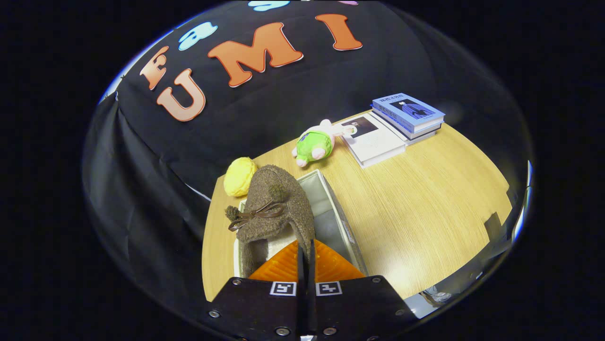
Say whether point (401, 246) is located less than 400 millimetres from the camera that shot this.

yes

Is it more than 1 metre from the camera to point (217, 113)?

no

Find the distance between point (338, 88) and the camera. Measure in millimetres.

613 millimetres

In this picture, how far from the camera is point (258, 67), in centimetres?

48.3 centimetres

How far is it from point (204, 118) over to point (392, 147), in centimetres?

84.3 centimetres

